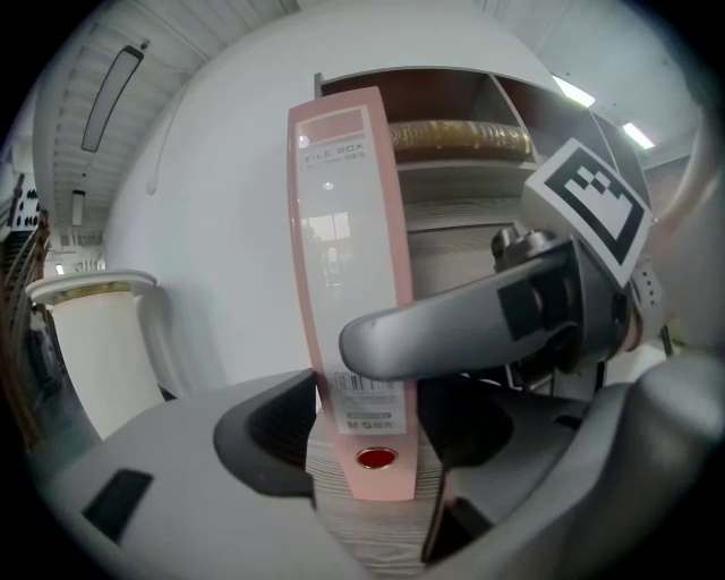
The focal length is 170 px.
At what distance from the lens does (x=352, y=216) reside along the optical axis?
7.4 centimetres

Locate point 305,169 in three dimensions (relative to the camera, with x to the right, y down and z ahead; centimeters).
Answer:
(-3.1, -6.2, 7.5)

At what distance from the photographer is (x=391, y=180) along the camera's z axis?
0.226ft

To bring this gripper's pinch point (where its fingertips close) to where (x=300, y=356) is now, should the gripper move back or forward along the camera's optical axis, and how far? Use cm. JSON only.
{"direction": "forward", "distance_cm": 27.8}

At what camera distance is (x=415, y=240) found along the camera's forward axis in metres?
0.312

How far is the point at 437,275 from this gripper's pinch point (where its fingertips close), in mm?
256

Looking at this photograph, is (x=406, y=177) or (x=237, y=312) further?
(x=237, y=312)

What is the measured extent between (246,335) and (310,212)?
48.7 centimetres

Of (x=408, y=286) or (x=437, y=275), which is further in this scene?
(x=437, y=275)

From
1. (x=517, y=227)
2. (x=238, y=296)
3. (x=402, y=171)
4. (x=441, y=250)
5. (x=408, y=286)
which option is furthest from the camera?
(x=238, y=296)

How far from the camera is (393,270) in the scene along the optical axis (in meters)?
0.073

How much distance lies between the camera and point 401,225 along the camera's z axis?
0.231 ft

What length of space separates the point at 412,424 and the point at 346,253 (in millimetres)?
98

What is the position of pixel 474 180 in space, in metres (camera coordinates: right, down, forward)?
(0.162, -0.162, 0.204)

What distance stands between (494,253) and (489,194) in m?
0.229

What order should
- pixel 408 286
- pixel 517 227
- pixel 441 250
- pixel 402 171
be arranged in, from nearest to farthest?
1. pixel 408 286
2. pixel 517 227
3. pixel 402 171
4. pixel 441 250

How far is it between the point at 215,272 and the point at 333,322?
1.796 feet

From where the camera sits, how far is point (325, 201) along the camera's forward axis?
75mm

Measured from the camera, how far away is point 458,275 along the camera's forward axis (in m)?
0.308

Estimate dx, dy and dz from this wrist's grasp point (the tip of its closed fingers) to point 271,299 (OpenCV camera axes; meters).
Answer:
(-0.237, -0.028, 0.275)

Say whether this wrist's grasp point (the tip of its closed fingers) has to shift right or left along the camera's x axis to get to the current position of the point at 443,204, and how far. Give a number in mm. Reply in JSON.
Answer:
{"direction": "right", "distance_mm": 137}

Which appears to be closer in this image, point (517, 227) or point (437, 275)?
point (517, 227)

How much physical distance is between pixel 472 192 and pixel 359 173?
281 mm

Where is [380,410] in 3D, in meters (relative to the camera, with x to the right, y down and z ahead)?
(0.008, 0.066, 0.081)

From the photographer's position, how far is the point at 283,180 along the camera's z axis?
34.8cm

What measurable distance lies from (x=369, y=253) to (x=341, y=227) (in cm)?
1.8

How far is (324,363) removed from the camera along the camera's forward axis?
0.084 meters
